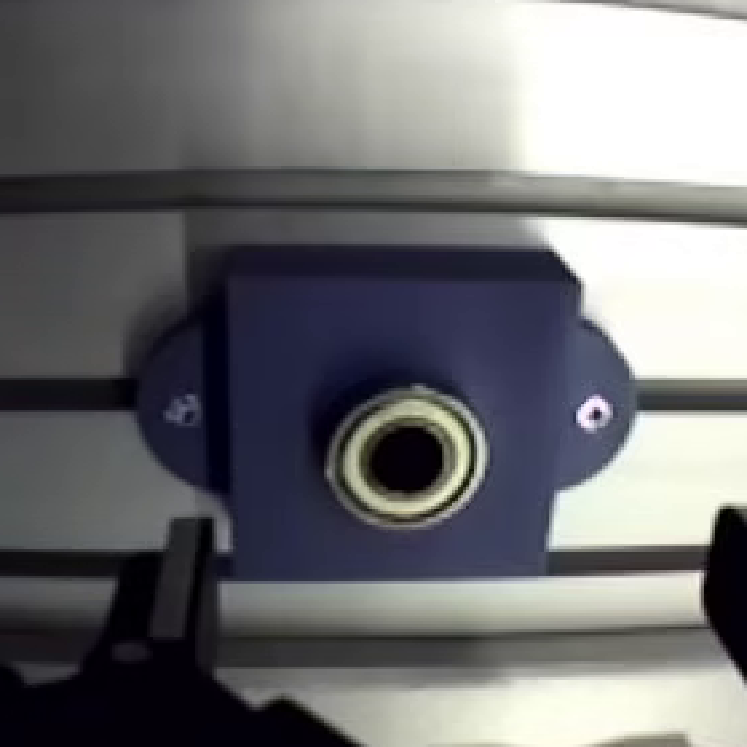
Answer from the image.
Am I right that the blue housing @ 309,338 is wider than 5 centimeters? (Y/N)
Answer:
Y
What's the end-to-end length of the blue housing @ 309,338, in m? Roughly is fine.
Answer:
Approx. 0.12 meters
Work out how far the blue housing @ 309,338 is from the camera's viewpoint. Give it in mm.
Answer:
Approx. 213 millimeters
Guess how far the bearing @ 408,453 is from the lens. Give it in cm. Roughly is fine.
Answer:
Approx. 22 centimeters
